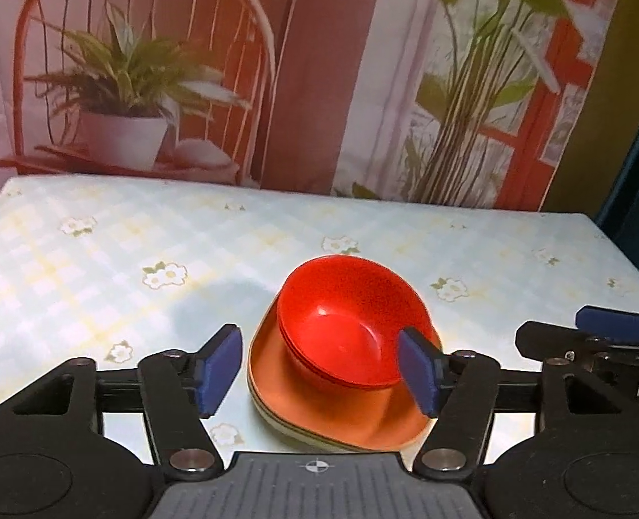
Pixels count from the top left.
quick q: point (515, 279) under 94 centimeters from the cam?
yes
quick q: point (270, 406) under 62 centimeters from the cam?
yes
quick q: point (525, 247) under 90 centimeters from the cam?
yes
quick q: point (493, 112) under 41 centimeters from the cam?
no
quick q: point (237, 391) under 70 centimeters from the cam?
yes
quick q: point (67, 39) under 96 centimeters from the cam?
yes
